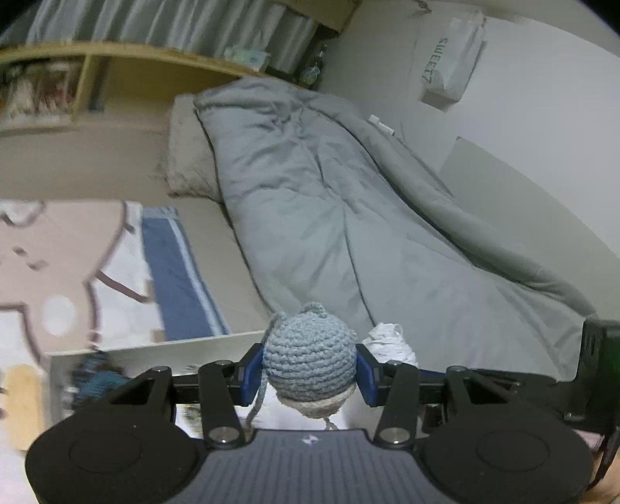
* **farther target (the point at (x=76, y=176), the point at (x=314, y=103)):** The point at (x=314, y=103).
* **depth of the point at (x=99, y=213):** 381 millimetres.
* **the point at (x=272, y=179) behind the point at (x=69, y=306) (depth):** 275 millimetres.
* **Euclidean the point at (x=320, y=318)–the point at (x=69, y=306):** 314 millimetres.
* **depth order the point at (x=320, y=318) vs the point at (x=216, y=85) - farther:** The point at (x=216, y=85).
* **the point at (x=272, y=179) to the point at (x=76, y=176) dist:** 464 millimetres.
